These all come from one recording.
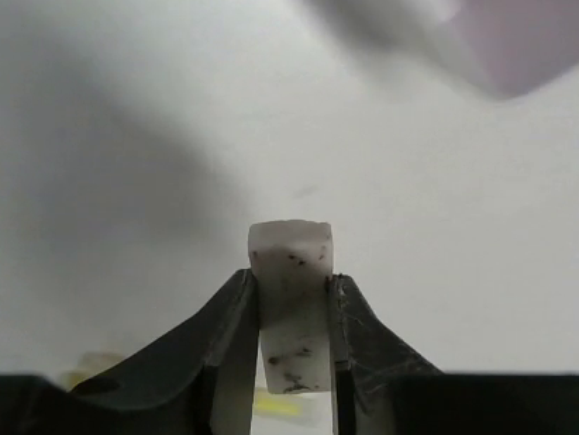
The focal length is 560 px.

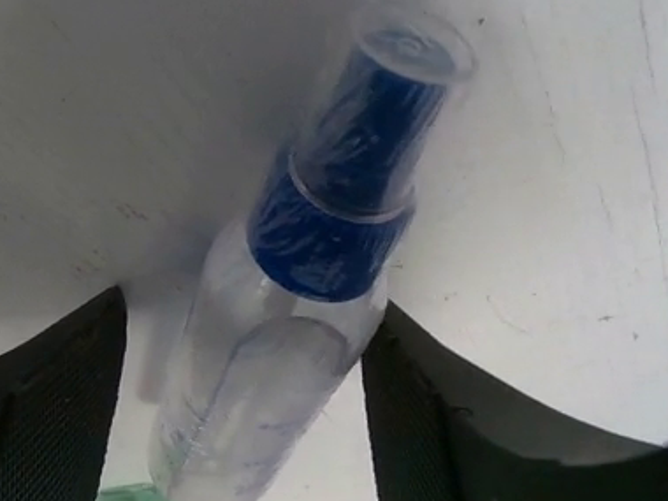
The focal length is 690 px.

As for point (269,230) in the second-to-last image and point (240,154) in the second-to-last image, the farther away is point (240,154) in the second-to-last image.
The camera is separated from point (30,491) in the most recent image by 88mm.
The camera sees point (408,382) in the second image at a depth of 97mm.
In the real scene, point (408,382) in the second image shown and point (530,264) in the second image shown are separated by 65mm, point to point.
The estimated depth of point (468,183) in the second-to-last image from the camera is 245mm.
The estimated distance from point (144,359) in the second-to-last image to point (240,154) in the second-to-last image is 138mm.
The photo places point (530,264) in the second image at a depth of 152mm.
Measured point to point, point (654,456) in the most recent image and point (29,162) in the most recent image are 99mm apart.
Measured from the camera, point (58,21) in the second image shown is 89mm away.
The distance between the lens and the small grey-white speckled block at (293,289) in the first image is 146mm.
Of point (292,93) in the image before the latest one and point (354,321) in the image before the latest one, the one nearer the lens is point (354,321) in the image before the latest one.
